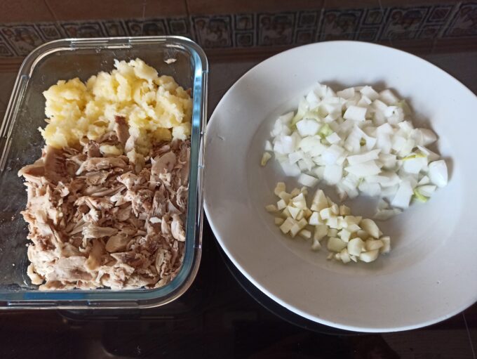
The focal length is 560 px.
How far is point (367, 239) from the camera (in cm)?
44.9
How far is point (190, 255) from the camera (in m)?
0.409
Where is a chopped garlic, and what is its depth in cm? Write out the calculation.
Pixel: (328, 225)
Opposite edges: (265, 206), (387, 252)
Size in the image = sqrt((387 - 265)^2 + (252 - 206)^2) = 130 px
True size: about 10.5 cm
Distance from the camera = focal length * true size / size in the image = 560 * 10.5 / 130 = 45.2 cm
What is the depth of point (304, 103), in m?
0.496
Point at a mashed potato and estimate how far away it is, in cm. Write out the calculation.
Pixel: (118, 98)
Opposite edges: (45, 112), (191, 102)
Size in the image = sqrt((191 - 45)^2 + (112 - 102)^2) = 146 px
True size: about 12.4 cm
Distance from the camera = focal length * true size / size in the image = 560 * 12.4 / 146 = 47.6 cm
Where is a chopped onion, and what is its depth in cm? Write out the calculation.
Pixel: (358, 147)
Opposite edges: (275, 121), (446, 172)
Size in the image = sqrt((446 - 275)^2 + (172 - 121)^2) = 178 px
True size: about 15.2 cm
Distance from the camera = focal length * true size / size in the image = 560 * 15.2 / 178 = 47.8 cm
